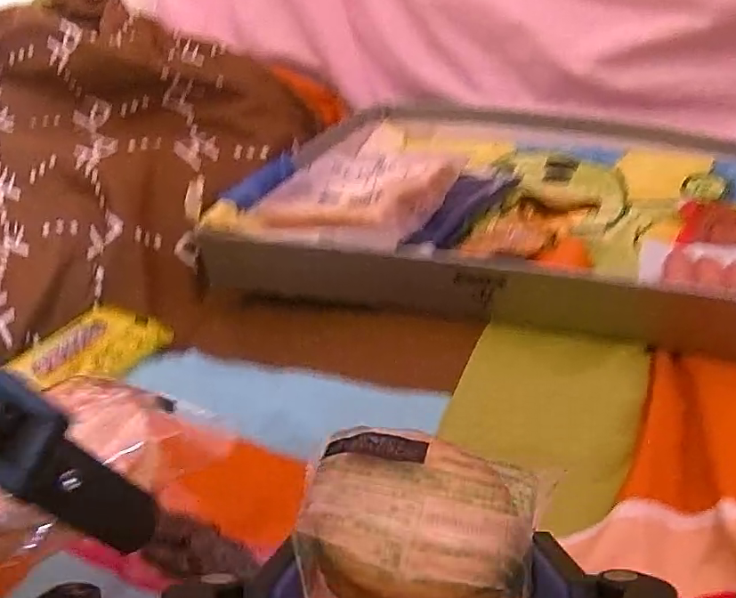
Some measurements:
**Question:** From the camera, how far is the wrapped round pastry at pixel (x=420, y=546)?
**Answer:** approx. 0.120 metres

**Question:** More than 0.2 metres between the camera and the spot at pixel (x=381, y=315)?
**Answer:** yes

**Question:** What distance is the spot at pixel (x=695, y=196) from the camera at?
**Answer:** approx. 0.413 metres

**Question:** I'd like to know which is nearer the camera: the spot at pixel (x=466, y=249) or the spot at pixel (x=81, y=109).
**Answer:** the spot at pixel (x=466, y=249)

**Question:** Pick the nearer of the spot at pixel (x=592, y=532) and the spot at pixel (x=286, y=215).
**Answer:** the spot at pixel (x=592, y=532)

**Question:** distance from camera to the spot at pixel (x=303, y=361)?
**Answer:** approx. 0.309 metres

